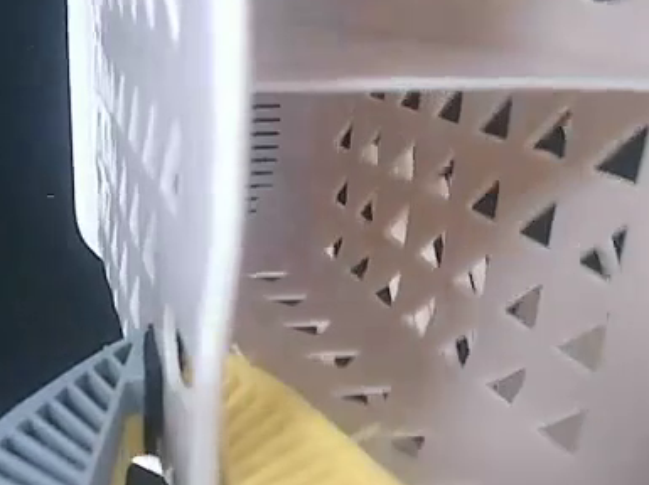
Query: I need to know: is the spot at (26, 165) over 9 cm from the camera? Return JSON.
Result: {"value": true}
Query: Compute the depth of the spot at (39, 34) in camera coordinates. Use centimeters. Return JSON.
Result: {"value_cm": 22.3}
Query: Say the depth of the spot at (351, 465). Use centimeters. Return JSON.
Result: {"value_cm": 9.6}
